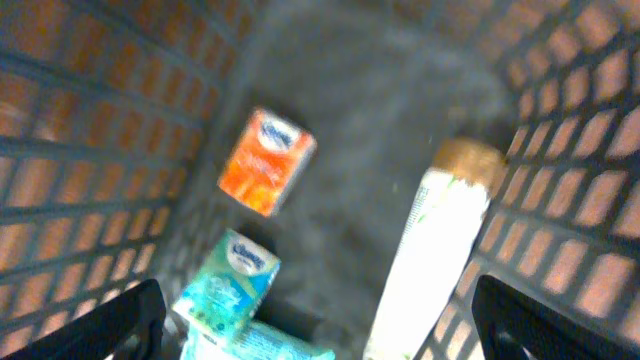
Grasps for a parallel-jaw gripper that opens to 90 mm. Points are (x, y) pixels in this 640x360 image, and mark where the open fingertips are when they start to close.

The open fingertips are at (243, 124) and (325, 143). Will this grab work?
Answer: Yes

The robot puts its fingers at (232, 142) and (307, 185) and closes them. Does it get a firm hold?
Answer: Yes

